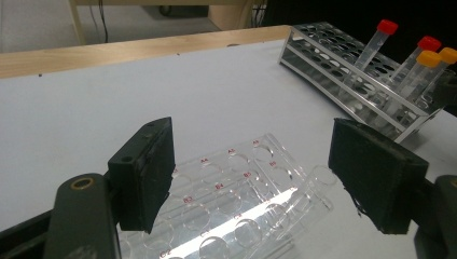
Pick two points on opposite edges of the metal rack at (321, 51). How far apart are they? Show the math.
Physical size ≈ 24.3 cm
Edges: (291, 27), (421, 125)
Apparent size = √((421 − 291)² + (125 − 27)²) = 163 px
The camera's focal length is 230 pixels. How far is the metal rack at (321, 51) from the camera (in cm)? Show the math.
Distance from the camera = focal length × physical size ÷ apparent size = 230 × 24.3 ÷ 163 = 34.3 cm
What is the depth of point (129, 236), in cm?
13.1
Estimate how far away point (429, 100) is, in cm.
30.2
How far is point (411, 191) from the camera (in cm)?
6.7
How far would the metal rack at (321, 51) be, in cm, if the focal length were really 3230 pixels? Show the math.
Distance from the camera = focal length × physical size ÷ apparent size = 3230 × 24.3 ÷ 163 = 481.5 cm
